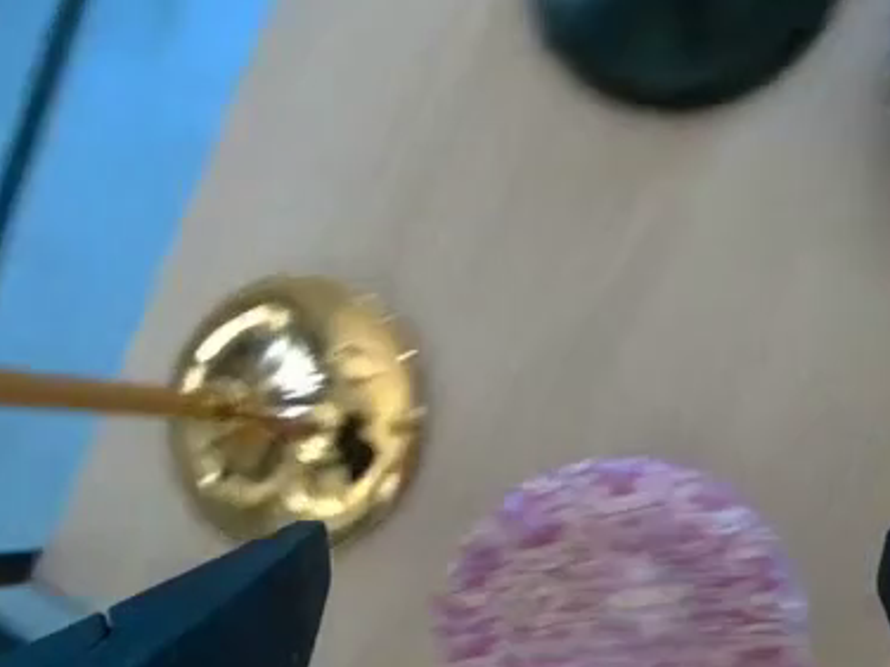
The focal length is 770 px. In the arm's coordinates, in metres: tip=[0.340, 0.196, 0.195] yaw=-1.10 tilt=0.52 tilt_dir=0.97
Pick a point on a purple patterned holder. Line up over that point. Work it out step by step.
Purple patterned holder: pixel (621, 609)
Where the gripper would land: (614, 552)
Gap right in the image ≈ 0.001 m
Gap up in the image ≈ -0.009 m
Image right, in the arm's axes = (cos(yaw), sin(yaw)) = (cos(-1.10), sin(-1.10)) = (0.454, -0.891)
Image up, in the arm's axes = (-sin(yaw), cos(yaw)) = (0.891, 0.454)
Move = gap right × image right + gap up × image up = 0.001 × (0.454, -0.891) + (-0.009) × (0.891, 0.454) = (-0.008, -0.005) m
New position = tip + move = (0.340, 0.196) + (-0.008, -0.005) = (0.332, 0.191) m
Distance to move = √((-0.008)² + (-0.005)²) = 0.009 m
Already lined up (within 0.02 m)? 0.009 < 0.02, so yes
